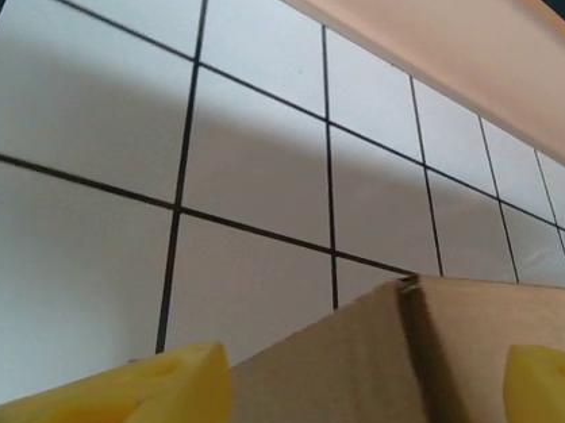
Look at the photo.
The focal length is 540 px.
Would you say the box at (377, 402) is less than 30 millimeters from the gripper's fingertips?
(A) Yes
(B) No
A
